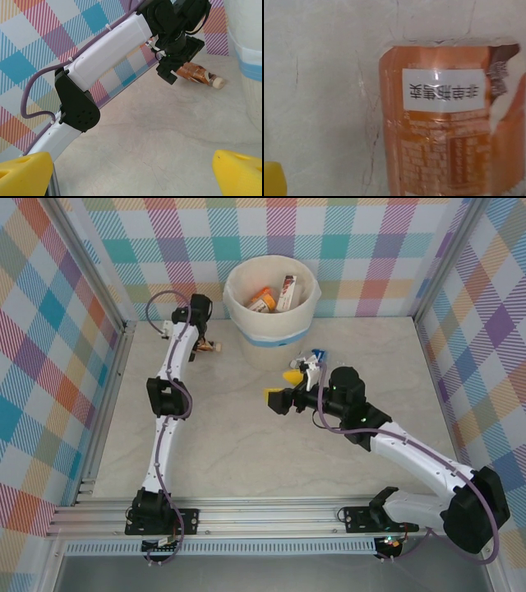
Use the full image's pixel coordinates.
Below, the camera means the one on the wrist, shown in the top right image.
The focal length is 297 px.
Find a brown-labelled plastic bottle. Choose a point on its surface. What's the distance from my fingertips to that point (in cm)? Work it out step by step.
Where the fingertips would meet: at (430, 177), depth ≈ 9.3 cm
Brown-labelled plastic bottle: at (450, 149), depth ≈ 9.7 cm
Forward = object depth − fingertip depth = 9.7 − 9.3 = 0.4 cm
Right of the fingertips ≈ 0.7 cm
Down from the fingertips ≈ -0.8 cm
Distance = √(forward² + right² + down²) = √(0.4² + 0.7² + (-0.8)²) = 1.1 cm
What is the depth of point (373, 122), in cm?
14.6
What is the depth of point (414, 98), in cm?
9.7
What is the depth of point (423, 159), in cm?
9.9
